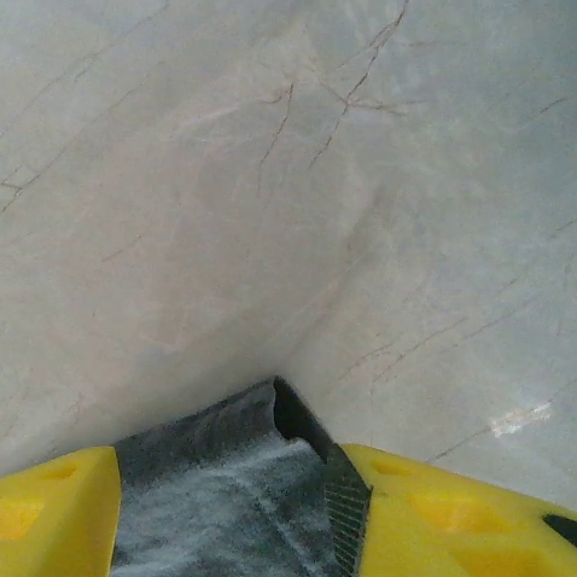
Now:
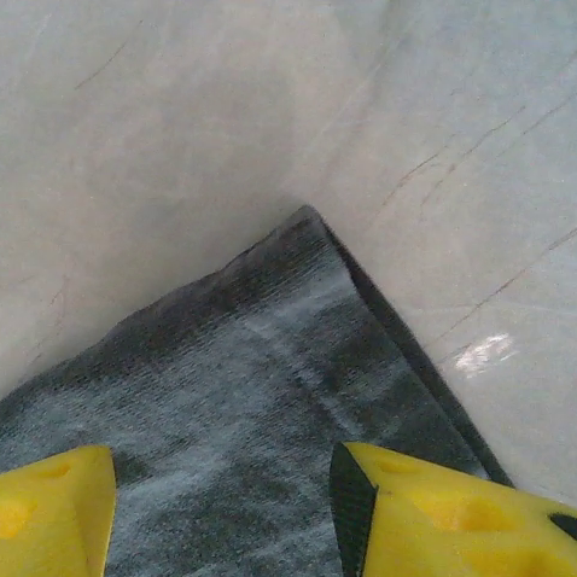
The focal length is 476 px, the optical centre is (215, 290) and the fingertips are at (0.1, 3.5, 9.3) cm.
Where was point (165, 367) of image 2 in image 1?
[145, 491]
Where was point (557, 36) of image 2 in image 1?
[493, 269]
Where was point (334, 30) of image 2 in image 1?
[310, 244]
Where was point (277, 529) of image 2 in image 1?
out of view
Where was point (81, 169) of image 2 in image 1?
[100, 319]
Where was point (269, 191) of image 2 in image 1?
[248, 354]
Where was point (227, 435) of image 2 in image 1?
[195, 539]
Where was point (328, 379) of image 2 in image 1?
[283, 508]
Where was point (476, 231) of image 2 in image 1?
[419, 407]
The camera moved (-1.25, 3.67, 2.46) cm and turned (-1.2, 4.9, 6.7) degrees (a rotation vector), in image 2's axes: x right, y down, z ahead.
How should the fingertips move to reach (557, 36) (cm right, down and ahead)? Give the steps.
In image 1: (493, 269)
Lens distortion: small
Corrected for the turn = (493, 269) rotated by (1.2, -4.9, -6.7) degrees = (437, 232)
Shift in y = 232 - 36 = 196 px
Pixels from centre = 232 - 290 = -58 px
Depth = (focal length * move down - pixels from centre * move ahead) / shift = (476 * 3.67 - (-58) * 2.46) / 196 = (1746.92 - (-142.68)) / 196 = 1889.6 / 196 = 9.6 cm
Right of the camera = (x - centre x) * depth / focal length = (557 - 215) * 9.6 / 476 = 6.9 cm
Down from the camera = (y - centre y) * depth / focal length = (36 - 290) * 9.6 / 476 = -5.1 cm
Offset = (right, down, depth) - fingertips = (6.9, -5.1, 9.6) - (0.1, 3.5, 9.3) = (6.8, -8.6, 0.3) cm
Would the fingertips close on that exact spot? no
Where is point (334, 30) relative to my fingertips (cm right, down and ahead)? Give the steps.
In image 1: (310, 244)
Lens distortion: small
Corrected for the turn = (310, 244) rotated by (1.2, -4.9, -6.7) degrees = (262, 226)
Shift in y = 226 - 30 = 196 px
Pixels from centre = 226 - 290 = -64 px
Depth = (focal length * move down - pixels from centre * move ahead) / shift = (476 * 3.67 - (-64) * 2.46) / 196 = (1746.92 - (-157.44)) / 196 = 1904.36 / 196 = 9.7 cm
Right of the camera = (x - centre x) * depth / focal length = (334 - 215) * 9.7 / 476 = 2.4 cm
Down from the camera = (y - centre y) * depth / focal length = (30 - 290) * 9.7 / 476 = -5.3 cm
Offset = (right, down, depth) - fingertips = (2.4, -5.3, 9.7) - (0.1, 3.5, 9.3) = (2.3, -8.8, 0.4) cm
Would the fingertips close on that exact spot? no
